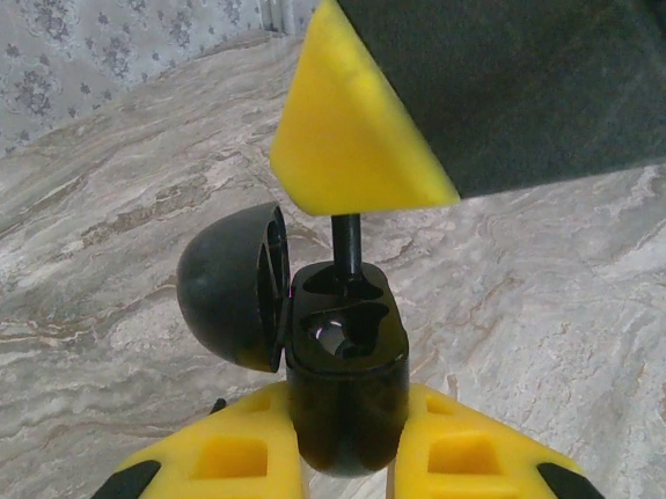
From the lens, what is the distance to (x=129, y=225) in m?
0.388

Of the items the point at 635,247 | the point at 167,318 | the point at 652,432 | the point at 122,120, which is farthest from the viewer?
the point at 122,120

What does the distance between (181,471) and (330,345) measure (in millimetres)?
29

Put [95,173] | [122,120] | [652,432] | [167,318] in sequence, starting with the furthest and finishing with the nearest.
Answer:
[122,120]
[95,173]
[167,318]
[652,432]

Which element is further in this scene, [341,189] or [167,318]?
[167,318]

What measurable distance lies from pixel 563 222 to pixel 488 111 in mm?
348

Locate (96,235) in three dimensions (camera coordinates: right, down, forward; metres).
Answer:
(-0.197, -0.012, 0.380)

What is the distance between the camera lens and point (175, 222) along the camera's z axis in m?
0.388

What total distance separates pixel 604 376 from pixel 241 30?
2.388 ft

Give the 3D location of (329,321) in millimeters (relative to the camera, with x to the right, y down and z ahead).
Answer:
(-1, 13, 80)

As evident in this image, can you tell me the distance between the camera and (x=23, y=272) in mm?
352

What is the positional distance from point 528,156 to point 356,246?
0.038 meters

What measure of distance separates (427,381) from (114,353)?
199 mm

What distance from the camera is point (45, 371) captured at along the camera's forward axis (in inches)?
11.29

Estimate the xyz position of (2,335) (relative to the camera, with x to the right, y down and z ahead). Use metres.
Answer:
(-0.224, 0.058, 0.308)

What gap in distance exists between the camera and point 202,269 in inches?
2.76

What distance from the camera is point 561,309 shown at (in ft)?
0.992

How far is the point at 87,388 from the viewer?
276mm

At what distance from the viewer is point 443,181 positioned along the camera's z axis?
0.066m

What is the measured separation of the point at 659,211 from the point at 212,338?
421 mm

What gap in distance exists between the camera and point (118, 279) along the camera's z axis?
34.2 cm

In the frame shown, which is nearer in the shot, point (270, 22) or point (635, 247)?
point (635, 247)

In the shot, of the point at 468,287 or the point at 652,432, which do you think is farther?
the point at 468,287
